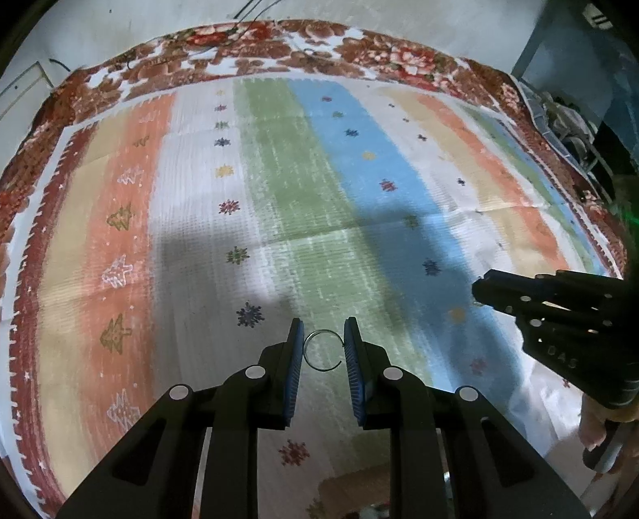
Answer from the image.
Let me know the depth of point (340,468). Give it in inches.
6
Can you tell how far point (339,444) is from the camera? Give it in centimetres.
15
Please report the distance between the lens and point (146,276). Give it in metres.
0.19
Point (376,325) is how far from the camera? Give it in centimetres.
21
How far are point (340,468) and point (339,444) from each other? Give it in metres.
0.02
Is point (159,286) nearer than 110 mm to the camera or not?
no
